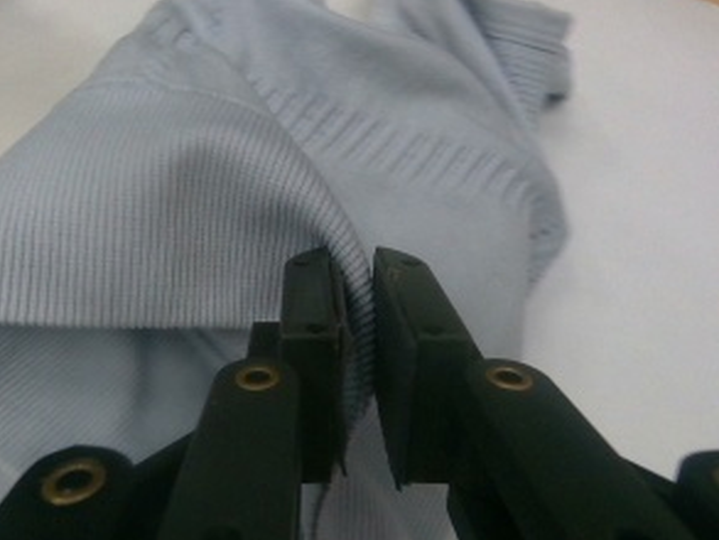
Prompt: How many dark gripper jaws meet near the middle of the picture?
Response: Two jaws

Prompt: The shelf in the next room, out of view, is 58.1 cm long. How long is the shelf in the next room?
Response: 58.1 cm

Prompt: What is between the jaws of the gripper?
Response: A fold of pale blue ribbed fabric is between the gripper's jaws.

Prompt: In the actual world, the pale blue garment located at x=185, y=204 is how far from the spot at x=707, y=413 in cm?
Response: 19.2 cm

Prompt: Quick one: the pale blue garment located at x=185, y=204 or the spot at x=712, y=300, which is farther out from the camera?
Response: the spot at x=712, y=300

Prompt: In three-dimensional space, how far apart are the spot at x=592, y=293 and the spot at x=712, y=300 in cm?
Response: 4.8 cm

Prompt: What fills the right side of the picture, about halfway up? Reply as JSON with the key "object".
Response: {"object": "plain white surface"}

